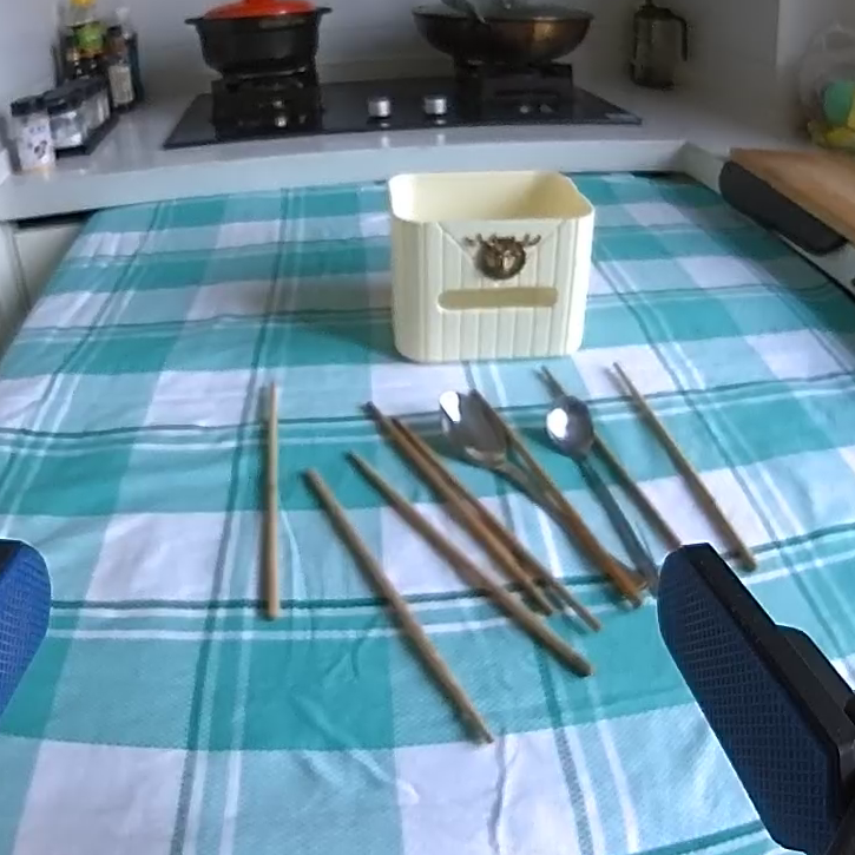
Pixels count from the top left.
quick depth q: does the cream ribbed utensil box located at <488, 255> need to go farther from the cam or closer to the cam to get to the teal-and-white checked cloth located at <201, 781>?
closer

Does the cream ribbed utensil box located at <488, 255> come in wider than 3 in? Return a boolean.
true

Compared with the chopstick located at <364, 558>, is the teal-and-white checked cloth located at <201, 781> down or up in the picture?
down

